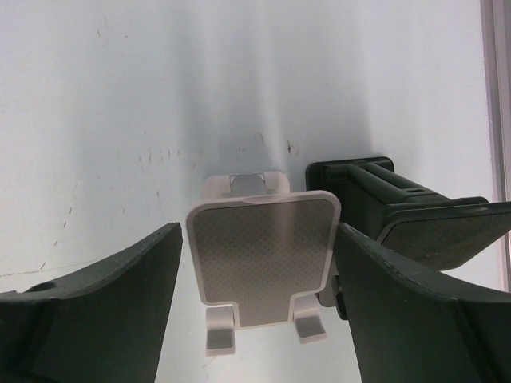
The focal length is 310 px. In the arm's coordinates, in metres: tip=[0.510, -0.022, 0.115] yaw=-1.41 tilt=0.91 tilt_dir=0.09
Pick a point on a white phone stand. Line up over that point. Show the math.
White phone stand: pixel (263, 262)
Spot straight below the gripper: (256, 228)
Error right in the picture: about 0.004 m
Error up in the picture: about -0.016 m
Picture right, in the arm's axes = (cos(yaw), sin(yaw)) = (cos(-1.41), sin(-1.41)) = (0.160, -0.987)
Picture up, in the arm's axes = (-sin(yaw), cos(yaw)) = (0.987, 0.160)
Move = error right * picture right + error up * picture up = 0.004 * (0.160, -0.987) + (-0.016) * (0.987, 0.160) = (-0.015, -0.007) m
Target = tip + move = (0.510, -0.022) + (-0.015, -0.007) = (0.495, -0.029) m
Distance to move = sqrt((-0.015)^2 + (-0.007)^2) = 0.017 m
Lined up before moving (within 0.02 m)? 0.017 < 0.02, so yes
